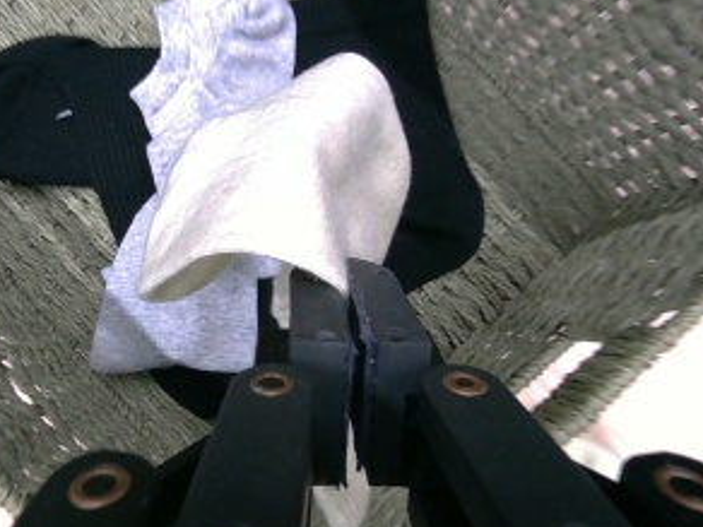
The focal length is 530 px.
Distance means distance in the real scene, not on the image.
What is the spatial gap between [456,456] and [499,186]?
228 millimetres

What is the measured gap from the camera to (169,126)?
0.758ft

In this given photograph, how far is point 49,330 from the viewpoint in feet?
0.796

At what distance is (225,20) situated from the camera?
0.771 ft

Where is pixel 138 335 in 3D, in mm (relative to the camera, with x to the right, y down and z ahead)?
(-97, 33, 229)

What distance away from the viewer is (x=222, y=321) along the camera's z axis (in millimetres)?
238

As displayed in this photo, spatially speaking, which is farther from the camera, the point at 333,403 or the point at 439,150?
the point at 439,150

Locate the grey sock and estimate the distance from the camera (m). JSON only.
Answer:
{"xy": [217, 63], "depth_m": 0.238}

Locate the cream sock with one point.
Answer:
(282,186)

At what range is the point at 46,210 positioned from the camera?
24.7 cm

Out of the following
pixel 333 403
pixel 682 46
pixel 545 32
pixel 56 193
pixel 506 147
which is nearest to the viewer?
pixel 333 403

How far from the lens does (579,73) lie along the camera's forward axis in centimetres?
23.1

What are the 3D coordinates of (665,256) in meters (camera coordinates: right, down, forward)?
(0.109, -0.002, 0.197)

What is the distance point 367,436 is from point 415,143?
0.201 m

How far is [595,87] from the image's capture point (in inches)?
9.04

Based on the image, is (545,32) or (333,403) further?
(545,32)

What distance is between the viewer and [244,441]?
6.0 centimetres

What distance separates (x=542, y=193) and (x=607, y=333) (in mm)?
112

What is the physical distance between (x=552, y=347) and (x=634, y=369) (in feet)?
0.148
